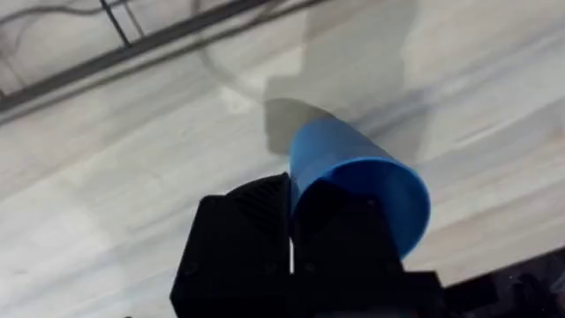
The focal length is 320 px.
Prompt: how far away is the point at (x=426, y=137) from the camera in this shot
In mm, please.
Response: 285 millimetres

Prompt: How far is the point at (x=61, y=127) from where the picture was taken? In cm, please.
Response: 27.3 centimetres

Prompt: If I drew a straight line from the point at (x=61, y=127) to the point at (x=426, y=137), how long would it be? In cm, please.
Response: 31.5 centimetres

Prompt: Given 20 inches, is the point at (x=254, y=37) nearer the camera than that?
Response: Yes

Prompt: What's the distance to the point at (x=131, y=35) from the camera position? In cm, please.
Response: 24.2 centimetres

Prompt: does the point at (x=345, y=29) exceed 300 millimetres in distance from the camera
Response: No

